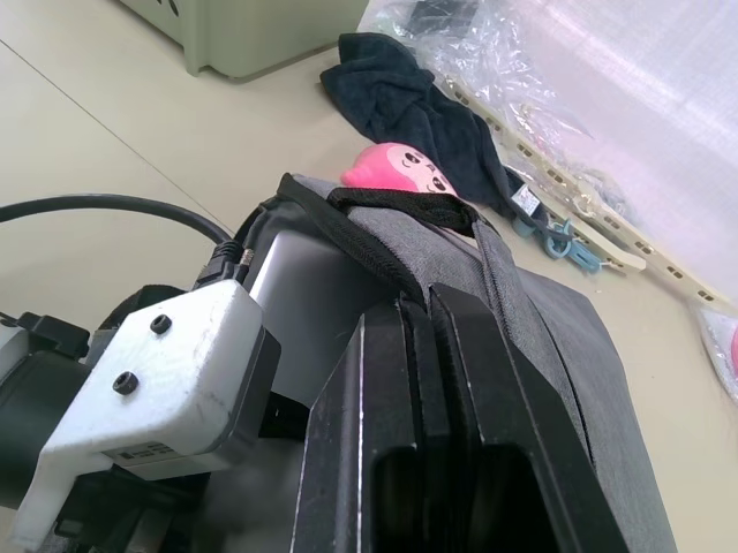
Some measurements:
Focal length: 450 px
Input: So how far away from us is the point at (518,289) in this picture? I need it in mm. Format: JSON
Output: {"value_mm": 127}
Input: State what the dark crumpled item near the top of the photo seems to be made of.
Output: Soft fabric
Input: Which sits closer to the camera, the point at (471,385) or the point at (555,332), in this frame? Format: JSON
Output: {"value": "point at (471,385)"}
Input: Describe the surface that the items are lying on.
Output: The items are lying on a smooth, beige tiled floor.
Input: Does the flat grey fabric laptop bag at (555,334) or the round pink plush toy at (398,171) sit farther from the camera? Format: JSON
Output: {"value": "round pink plush toy"}
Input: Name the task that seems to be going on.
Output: Handling an open grey bag with a gripper
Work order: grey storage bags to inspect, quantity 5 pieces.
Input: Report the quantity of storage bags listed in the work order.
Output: The work order lists 5 pieces.
